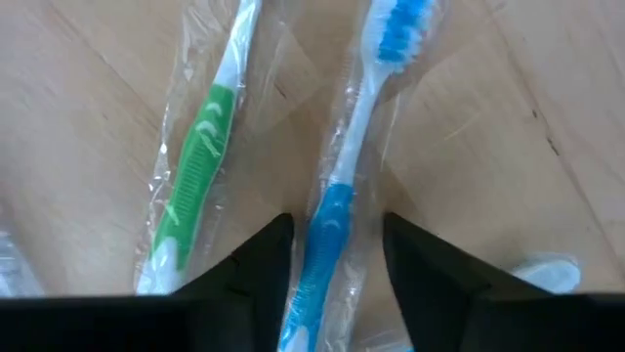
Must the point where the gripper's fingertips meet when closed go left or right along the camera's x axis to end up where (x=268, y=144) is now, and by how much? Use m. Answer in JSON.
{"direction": "left", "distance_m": 0.023}

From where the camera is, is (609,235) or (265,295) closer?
(265,295)

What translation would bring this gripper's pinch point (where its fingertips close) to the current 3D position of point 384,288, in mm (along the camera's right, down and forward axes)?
(16, 23, 4)

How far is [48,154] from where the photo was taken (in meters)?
0.092

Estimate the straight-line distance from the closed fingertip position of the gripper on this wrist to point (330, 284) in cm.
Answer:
2.0

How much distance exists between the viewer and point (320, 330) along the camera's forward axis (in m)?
0.112

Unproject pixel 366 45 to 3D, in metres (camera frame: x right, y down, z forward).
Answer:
(0.015, -0.034, 0.085)

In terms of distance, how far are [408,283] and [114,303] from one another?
71 mm

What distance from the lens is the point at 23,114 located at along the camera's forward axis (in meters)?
0.088

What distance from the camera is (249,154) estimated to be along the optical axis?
94 millimetres

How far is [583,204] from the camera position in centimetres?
10.4

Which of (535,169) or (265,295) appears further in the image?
(535,169)

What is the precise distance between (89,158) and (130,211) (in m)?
0.020

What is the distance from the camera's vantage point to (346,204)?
97 mm

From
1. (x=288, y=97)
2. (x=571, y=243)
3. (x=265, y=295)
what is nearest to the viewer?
(x=265, y=295)

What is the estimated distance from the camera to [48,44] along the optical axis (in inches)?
3.24

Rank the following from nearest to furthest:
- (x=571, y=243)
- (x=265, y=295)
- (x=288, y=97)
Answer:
1. (x=265, y=295)
2. (x=288, y=97)
3. (x=571, y=243)

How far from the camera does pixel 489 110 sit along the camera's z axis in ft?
0.302

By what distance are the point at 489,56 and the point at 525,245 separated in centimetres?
6.6

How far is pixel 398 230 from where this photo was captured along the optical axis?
0.092m

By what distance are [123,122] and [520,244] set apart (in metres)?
0.133

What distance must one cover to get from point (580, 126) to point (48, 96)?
0.154 m

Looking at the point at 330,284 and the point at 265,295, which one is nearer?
the point at 265,295

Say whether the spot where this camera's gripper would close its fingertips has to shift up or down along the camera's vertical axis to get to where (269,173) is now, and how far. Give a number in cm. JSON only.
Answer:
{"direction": "up", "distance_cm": 1.9}

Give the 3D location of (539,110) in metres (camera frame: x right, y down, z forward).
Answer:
(0.067, -0.019, 0.093)

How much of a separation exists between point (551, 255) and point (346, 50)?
0.101 m

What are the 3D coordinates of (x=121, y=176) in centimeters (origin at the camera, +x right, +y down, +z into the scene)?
(-5.7, 0.1, 9.6)
